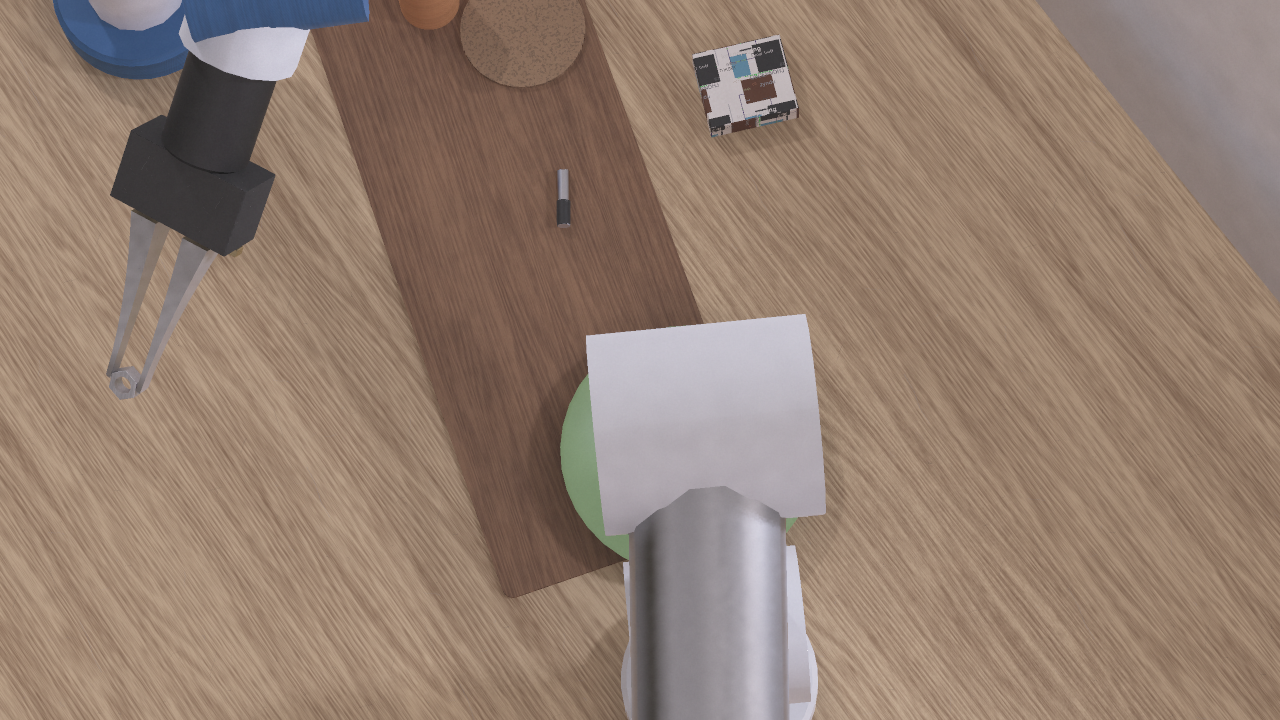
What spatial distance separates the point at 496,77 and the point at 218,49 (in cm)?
52.8

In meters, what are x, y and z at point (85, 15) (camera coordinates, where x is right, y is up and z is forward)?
(-0.423, 0.263, 2.710)

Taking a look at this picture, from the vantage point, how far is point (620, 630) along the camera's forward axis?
2.59 meters

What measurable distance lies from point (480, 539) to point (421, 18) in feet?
1.34

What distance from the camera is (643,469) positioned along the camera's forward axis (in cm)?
183.2

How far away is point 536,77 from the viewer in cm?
271.3

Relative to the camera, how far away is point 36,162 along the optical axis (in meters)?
2.71

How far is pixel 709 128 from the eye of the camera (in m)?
2.70

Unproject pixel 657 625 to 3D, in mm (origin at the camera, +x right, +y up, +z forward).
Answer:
(9, -138, 1845)

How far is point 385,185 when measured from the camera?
2.70 metres

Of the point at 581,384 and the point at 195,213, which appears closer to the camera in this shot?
the point at 195,213

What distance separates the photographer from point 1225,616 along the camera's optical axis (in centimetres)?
257.8

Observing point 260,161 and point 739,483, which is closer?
point 739,483

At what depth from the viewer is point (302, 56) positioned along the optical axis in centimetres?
273.2

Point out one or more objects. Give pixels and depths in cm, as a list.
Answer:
- nut [119,386]: 236.1 cm
- box [745,85]: 269.1 cm

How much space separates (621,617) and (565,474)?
0.11 m

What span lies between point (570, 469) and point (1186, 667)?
1.540ft

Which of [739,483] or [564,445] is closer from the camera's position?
[739,483]
